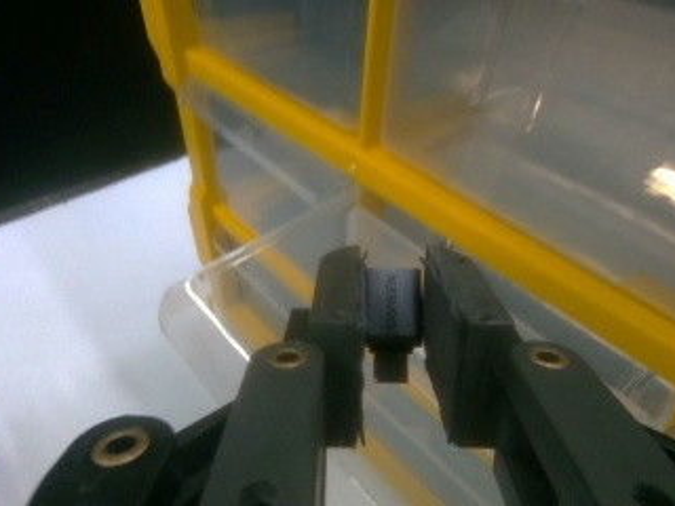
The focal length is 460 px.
Are the camera and the point at <39, 391> less than 60 centimetres apart?
Answer:
yes
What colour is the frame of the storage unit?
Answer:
The frame is yellow.
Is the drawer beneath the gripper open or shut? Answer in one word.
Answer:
Open
In this picture, how far from the camera is the yellow crossbar at <486, 232>? In centimeters, please.
Answer:
13.8
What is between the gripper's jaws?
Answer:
The gripper is holding a small dark grey block-shaped object with lettering on it.
Which lies at a shorter distance from the camera: the point at <136, 167> or the point at <7, 308>?
Answer:
point at <7, 308>
